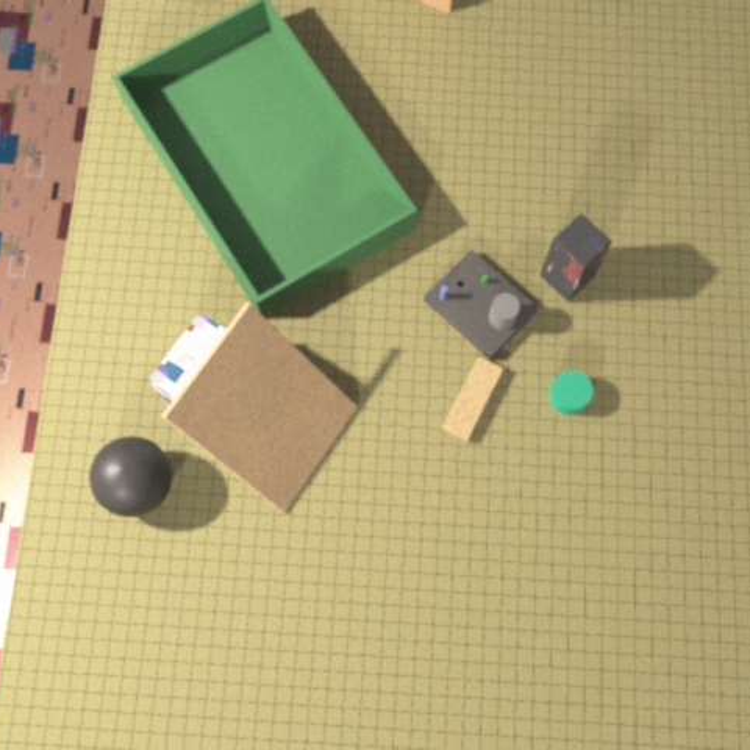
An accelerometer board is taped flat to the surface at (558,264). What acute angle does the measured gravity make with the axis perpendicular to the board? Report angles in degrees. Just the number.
90
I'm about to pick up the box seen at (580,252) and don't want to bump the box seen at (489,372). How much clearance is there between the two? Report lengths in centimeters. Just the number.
9
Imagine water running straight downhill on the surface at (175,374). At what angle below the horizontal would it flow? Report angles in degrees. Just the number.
0
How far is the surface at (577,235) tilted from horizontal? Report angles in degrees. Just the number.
0
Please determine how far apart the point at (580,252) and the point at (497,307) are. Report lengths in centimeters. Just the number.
8
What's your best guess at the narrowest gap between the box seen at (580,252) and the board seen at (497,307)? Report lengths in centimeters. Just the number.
3
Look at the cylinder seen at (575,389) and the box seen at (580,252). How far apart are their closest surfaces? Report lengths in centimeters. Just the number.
7
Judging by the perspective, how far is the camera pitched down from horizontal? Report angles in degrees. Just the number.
73
